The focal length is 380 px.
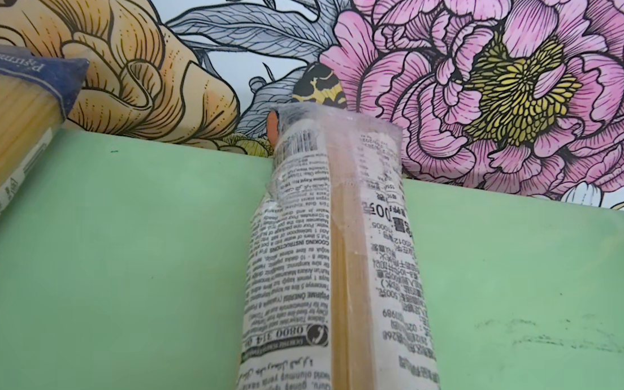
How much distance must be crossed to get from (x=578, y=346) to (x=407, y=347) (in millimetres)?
111

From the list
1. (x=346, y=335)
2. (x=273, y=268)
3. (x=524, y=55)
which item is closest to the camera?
(x=346, y=335)

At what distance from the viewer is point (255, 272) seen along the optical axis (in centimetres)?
14.7

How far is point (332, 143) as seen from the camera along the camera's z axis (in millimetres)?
195

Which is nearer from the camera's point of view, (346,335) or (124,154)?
(346,335)

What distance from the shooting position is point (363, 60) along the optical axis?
287mm

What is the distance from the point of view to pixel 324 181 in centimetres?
17.3

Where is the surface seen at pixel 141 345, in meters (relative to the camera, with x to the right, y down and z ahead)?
(-0.064, 0.053, 0.151)

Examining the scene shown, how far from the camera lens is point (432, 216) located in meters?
0.218

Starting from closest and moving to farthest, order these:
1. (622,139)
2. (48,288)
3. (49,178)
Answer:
(48,288)
(49,178)
(622,139)

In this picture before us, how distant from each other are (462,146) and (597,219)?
0.124m

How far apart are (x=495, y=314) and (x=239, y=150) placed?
9.73 inches

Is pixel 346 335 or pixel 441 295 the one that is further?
pixel 441 295

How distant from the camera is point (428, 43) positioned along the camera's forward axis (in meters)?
0.275

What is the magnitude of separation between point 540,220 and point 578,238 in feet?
0.082

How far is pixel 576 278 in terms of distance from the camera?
0.200m

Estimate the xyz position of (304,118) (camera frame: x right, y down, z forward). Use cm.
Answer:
(-0.3, -3.9, 21.1)

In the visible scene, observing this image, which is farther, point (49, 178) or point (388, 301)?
point (49, 178)

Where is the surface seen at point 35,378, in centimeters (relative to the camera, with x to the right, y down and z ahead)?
(-9.4, 5.9, 14.0)

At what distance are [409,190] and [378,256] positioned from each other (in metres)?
0.094

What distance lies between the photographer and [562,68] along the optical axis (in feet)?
0.917

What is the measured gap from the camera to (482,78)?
0.290 meters

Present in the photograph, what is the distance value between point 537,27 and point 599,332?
199mm
